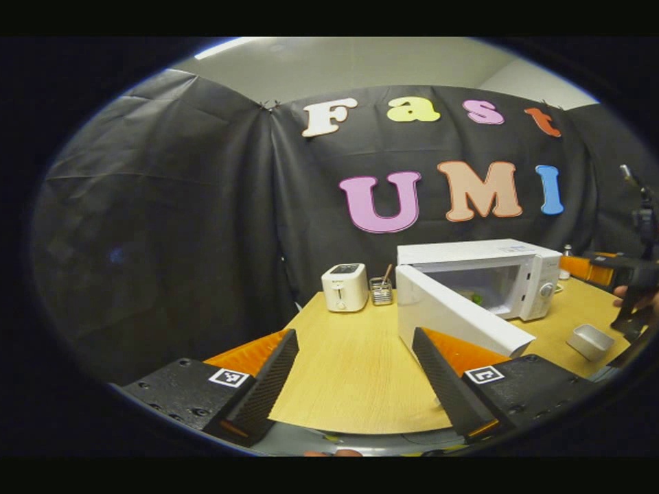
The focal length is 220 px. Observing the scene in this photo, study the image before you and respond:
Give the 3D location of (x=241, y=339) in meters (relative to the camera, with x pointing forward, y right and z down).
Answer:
(0.690, -0.331, 0.380)

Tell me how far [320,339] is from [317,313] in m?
0.187

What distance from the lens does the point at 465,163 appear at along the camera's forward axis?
2.236 feet

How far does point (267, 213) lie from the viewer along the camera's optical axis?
90.0cm

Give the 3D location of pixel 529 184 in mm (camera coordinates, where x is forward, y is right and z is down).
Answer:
(593, 833, -319)

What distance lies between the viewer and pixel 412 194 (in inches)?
30.50

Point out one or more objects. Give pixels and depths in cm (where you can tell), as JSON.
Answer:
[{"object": "toaster", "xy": [344, 287], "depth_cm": 67.2}, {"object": "door", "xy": [457, 319]}]

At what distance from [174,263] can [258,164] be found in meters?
0.580

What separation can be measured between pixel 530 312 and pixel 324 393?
536 mm

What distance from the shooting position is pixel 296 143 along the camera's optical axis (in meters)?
0.866

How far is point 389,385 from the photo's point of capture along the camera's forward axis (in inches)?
13.09

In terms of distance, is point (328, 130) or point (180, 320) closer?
point (180, 320)

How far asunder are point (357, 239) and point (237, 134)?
0.715 metres

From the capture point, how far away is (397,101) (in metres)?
0.697

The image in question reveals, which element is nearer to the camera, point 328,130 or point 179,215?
point 179,215

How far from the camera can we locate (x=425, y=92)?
644 millimetres

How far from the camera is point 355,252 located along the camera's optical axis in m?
0.896
